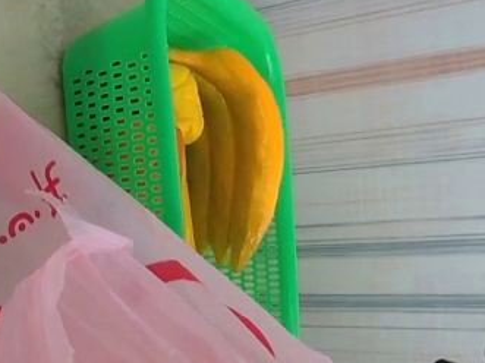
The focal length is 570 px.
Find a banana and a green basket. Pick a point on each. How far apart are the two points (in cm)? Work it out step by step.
Banana: pixel (224, 69), depth ≈ 45.2 cm
Green basket: pixel (117, 85), depth ≈ 35.6 cm
Offset in the image plane ≈ 8.6 cm
Depth offset = 45.2 − 35.6 = 9.6 cm
Straight-line distance = √(offset in the image plane² + depth offset²) = √(8.6² + 9.6²) = 12.9 cm
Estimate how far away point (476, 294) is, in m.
0.70
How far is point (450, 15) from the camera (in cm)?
70.3
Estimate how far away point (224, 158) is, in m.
0.50
